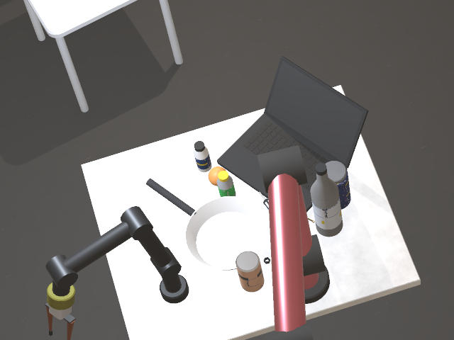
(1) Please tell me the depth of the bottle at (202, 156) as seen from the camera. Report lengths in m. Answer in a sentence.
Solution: The bottle at (202, 156) has a depth from the camera of 4.54 meters.
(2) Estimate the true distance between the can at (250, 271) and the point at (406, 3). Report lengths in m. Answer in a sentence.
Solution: Taking depth into account, the can at (250, 271) and the point at (406, 3) are 1.76 meters apart.
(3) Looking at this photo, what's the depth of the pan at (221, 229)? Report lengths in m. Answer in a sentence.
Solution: Relative to the camera, the pan at (221, 229) sits at a depth of 4.49 meters.
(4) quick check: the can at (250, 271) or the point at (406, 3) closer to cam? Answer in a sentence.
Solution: From the camera's viewpoint, the closer of the can at (250, 271) and the point at (406, 3) is the can at (250, 271).
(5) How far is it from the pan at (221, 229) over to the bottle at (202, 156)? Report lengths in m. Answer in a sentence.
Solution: The pan at (221, 229) and the bottle at (202, 156) sit about 0.22 meters from each other.
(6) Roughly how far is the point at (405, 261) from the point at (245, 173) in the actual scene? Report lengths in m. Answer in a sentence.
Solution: The 3D distance between the point at (405, 261) and the point at (245, 173) comes to 0.54 meters.
